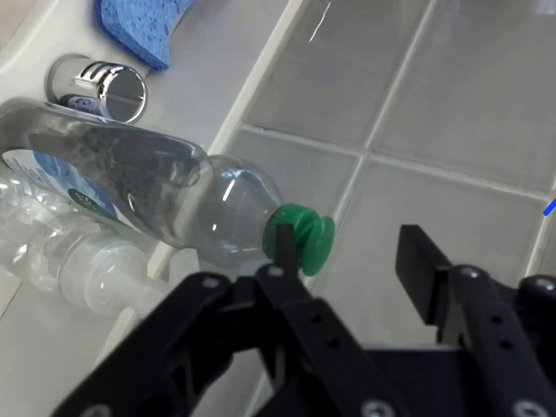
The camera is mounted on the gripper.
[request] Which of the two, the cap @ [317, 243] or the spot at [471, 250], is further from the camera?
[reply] spot at [471, 250]
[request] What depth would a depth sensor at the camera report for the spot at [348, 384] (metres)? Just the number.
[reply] 0.074
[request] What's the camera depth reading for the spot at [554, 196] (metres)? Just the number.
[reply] 0.219
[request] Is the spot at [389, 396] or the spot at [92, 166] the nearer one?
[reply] spot at [389, 396]
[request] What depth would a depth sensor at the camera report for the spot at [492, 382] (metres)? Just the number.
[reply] 0.075
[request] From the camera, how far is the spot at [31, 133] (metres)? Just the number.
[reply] 0.235
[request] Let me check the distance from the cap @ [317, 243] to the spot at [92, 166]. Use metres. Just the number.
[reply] 0.120
